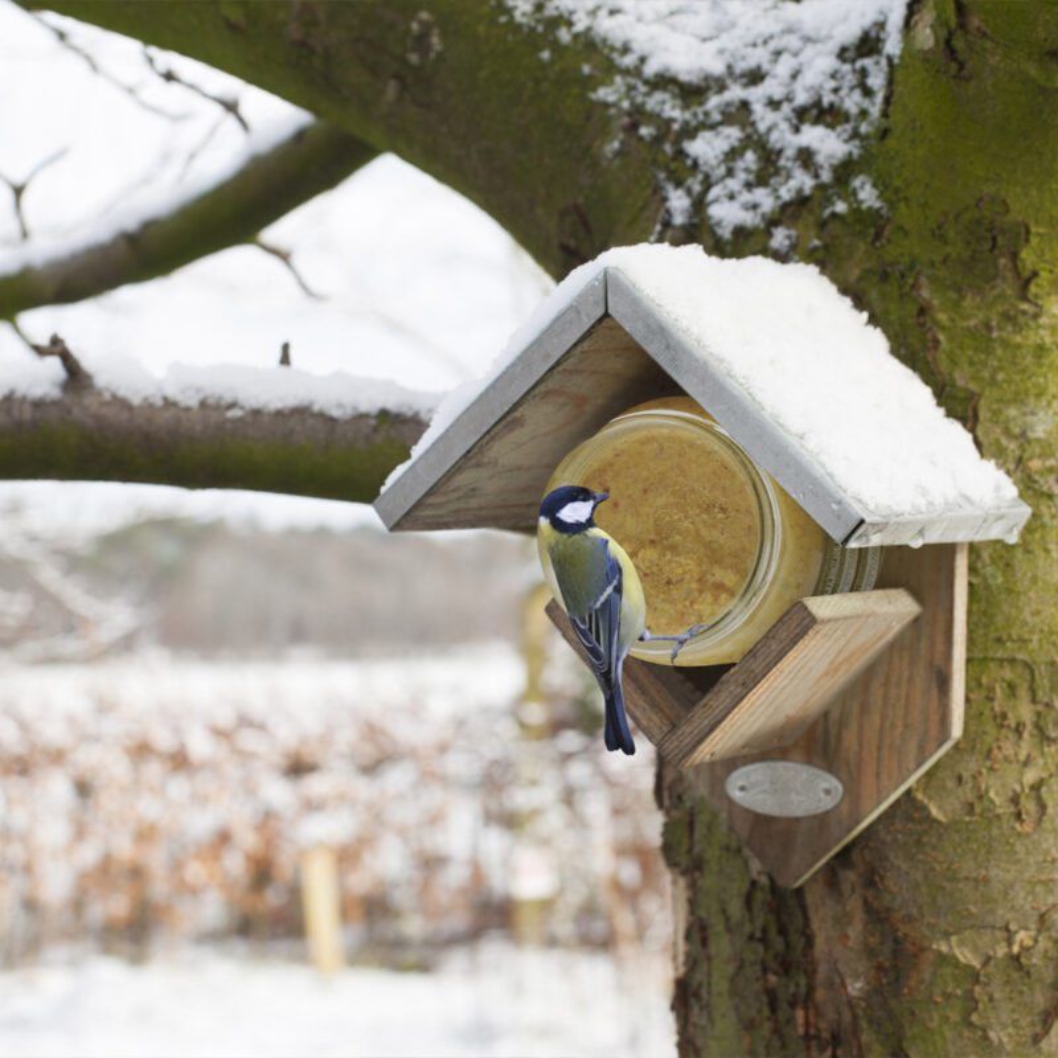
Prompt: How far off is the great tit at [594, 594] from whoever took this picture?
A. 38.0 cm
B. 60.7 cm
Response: B

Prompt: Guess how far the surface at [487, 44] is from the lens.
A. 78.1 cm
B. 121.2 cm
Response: A

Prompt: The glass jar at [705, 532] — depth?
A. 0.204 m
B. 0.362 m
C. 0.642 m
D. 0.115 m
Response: C

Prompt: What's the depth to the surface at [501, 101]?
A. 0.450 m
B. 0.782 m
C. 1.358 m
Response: B

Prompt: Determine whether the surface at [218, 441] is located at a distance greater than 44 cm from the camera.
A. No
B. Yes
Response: B

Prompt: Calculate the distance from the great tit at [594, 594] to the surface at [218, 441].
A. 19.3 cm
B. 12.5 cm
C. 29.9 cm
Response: C

